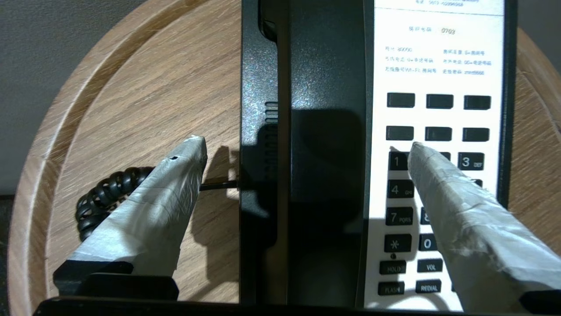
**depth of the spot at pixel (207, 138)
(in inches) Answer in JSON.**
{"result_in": 7}

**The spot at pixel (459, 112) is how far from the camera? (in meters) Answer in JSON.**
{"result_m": 0.16}

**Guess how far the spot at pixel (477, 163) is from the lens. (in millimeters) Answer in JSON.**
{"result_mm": 162}

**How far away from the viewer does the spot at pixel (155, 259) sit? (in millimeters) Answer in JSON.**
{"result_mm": 86}

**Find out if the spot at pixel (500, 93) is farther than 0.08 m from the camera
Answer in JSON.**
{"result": true}

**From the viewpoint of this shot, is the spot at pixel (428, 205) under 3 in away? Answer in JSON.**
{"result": false}

